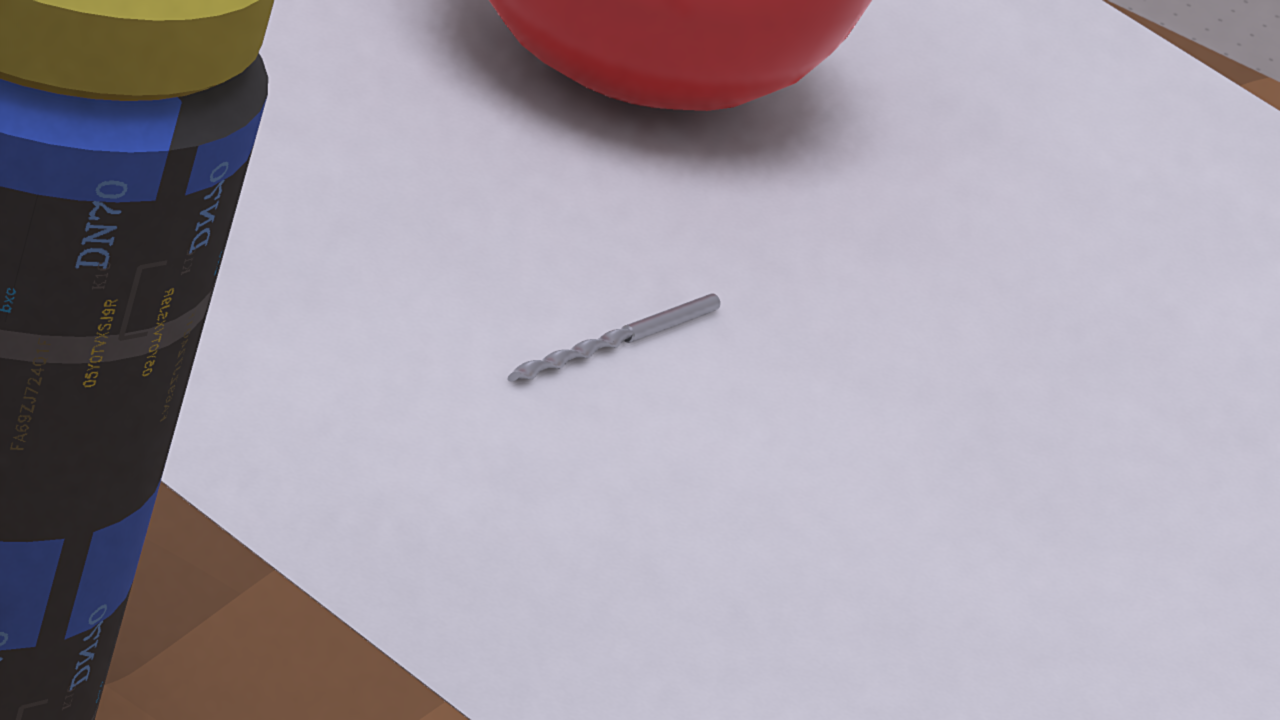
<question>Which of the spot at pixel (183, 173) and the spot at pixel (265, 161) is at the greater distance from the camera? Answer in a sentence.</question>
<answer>The spot at pixel (265, 161) is the more distant one.</answer>
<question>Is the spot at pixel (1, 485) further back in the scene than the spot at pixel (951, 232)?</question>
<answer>No</answer>
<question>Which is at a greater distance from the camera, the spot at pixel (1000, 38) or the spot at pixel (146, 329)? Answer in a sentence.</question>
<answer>The spot at pixel (1000, 38) is the more distant one.</answer>
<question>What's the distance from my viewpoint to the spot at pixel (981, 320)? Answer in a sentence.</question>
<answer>That's 97.7cm.</answer>
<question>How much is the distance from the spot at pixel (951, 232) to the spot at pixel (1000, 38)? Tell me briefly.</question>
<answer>Around 9.5cm, point to point.</answer>
